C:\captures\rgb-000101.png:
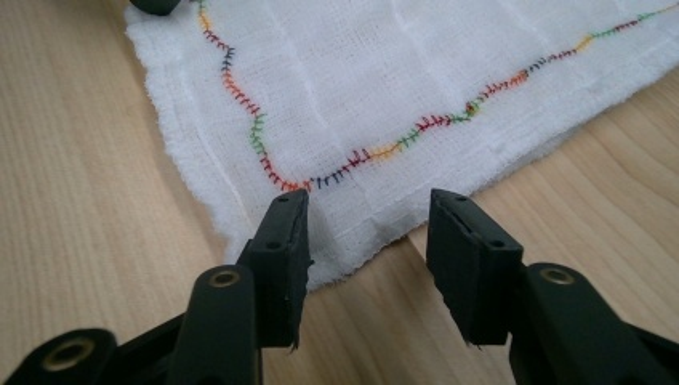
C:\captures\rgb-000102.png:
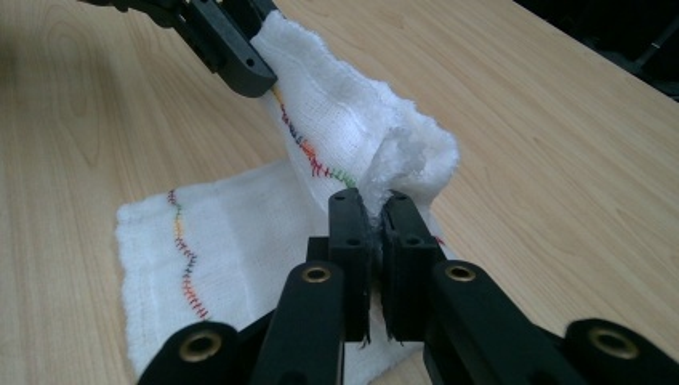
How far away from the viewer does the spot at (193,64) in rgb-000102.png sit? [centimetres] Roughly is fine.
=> Somewhere near 28 centimeters.
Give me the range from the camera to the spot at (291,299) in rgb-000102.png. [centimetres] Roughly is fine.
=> Around 6 centimeters.
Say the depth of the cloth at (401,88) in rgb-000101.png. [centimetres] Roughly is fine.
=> I'd say 12 centimeters.
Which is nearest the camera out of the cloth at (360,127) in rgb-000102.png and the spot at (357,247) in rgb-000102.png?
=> The spot at (357,247) in rgb-000102.png, by the look of it.
